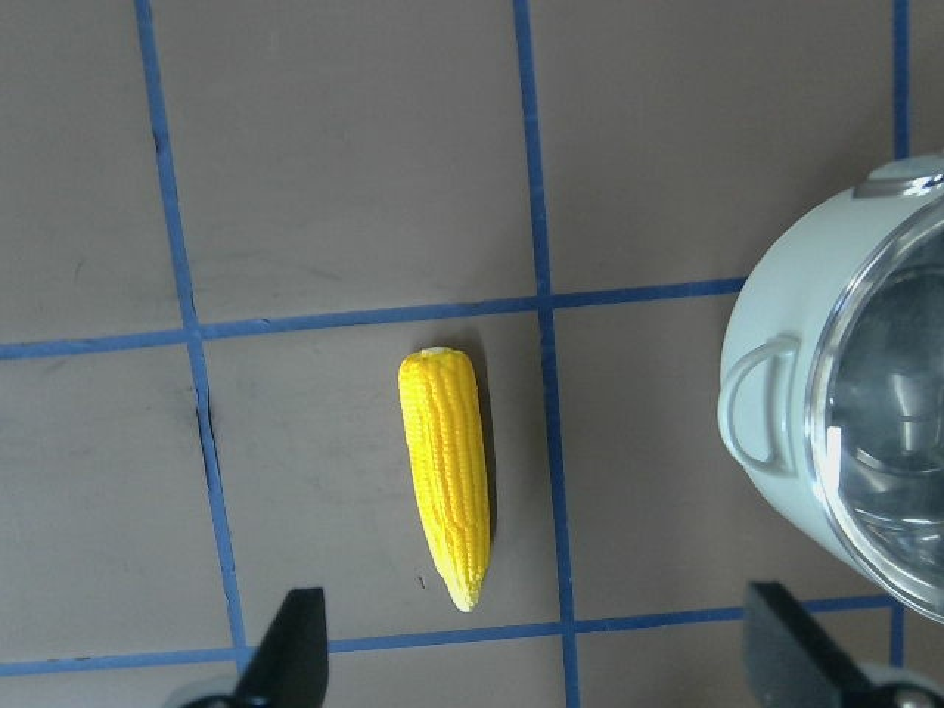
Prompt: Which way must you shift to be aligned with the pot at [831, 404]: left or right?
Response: Right.

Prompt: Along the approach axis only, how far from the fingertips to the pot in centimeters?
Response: Approximately 17.5 centimetres.

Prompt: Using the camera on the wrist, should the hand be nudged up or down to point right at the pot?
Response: Up.

